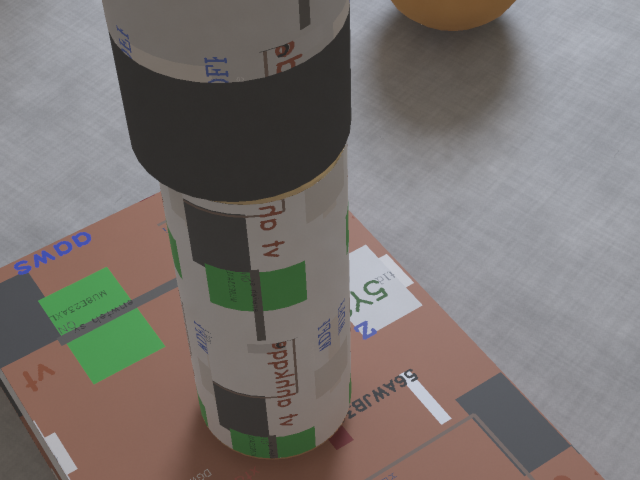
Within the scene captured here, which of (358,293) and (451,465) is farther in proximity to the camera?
(358,293)

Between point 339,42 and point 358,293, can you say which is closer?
point 339,42

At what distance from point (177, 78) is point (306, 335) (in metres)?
0.110

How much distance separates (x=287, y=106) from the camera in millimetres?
293

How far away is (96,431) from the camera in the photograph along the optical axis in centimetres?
42.7

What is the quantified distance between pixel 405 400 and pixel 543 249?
121 mm

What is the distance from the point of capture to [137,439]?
424mm

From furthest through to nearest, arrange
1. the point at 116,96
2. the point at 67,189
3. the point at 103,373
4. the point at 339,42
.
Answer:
the point at 116,96 → the point at 67,189 → the point at 103,373 → the point at 339,42

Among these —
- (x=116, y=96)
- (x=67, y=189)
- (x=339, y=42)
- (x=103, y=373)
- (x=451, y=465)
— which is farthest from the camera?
(x=116, y=96)

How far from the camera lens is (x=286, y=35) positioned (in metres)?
0.278

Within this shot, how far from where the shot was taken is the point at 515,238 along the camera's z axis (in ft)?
1.718

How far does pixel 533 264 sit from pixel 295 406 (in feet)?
0.532

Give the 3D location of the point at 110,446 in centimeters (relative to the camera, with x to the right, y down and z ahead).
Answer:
(-7.2, 7.1, 42.3)

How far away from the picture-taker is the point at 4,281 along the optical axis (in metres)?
0.473

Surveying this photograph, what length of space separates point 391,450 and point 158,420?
8.2 cm

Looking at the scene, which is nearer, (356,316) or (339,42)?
(339,42)

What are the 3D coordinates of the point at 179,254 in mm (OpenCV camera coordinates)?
(-40, 4, 351)

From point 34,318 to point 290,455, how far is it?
0.117 m

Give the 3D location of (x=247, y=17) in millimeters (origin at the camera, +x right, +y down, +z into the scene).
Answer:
(-16, -49, 270)

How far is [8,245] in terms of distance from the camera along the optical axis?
1.737ft

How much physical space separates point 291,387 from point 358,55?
263 millimetres

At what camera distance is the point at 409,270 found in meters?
0.514

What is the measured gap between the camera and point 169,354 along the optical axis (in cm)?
44.8
